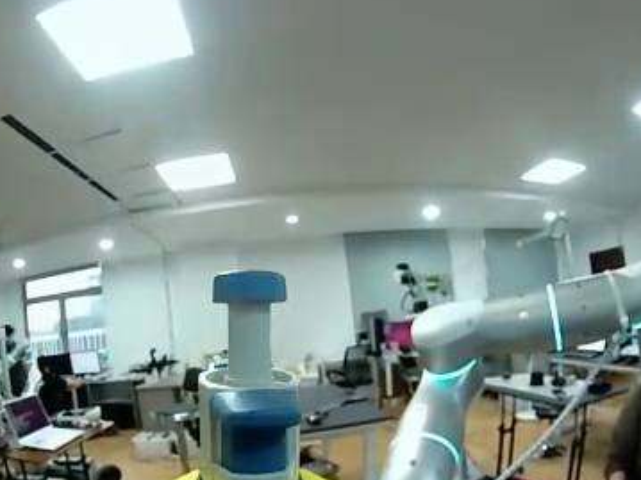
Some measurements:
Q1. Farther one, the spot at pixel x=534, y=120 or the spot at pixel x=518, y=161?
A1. The spot at pixel x=518, y=161.

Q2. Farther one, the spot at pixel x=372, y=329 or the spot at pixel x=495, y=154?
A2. The spot at pixel x=372, y=329.

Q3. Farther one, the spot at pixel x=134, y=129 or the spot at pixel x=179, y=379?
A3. The spot at pixel x=179, y=379.

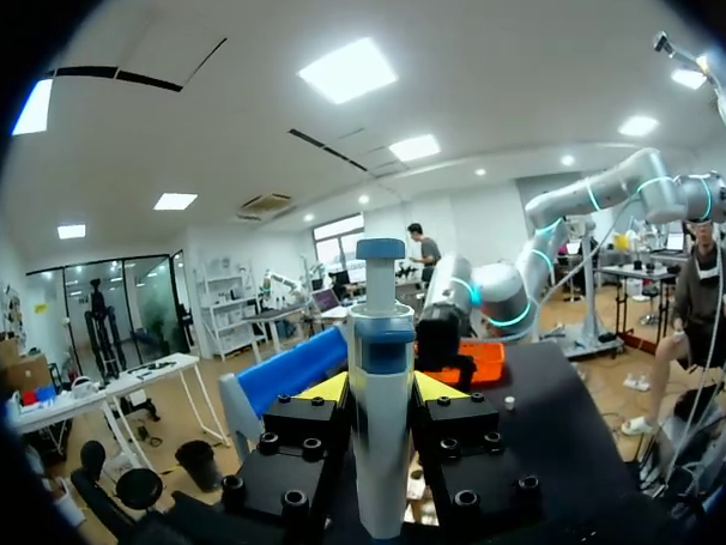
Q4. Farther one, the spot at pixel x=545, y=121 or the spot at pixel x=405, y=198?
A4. The spot at pixel x=405, y=198.

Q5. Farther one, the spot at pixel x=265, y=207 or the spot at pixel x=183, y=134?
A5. The spot at pixel x=265, y=207.

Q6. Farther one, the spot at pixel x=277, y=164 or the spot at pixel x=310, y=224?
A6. The spot at pixel x=310, y=224.

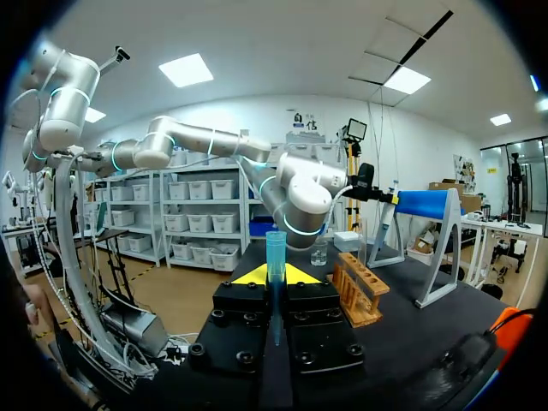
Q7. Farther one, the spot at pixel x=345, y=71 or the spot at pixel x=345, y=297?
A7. The spot at pixel x=345, y=71.

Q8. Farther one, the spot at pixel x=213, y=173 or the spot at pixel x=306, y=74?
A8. The spot at pixel x=213, y=173.

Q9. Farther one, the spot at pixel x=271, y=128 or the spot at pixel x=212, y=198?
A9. The spot at pixel x=271, y=128.

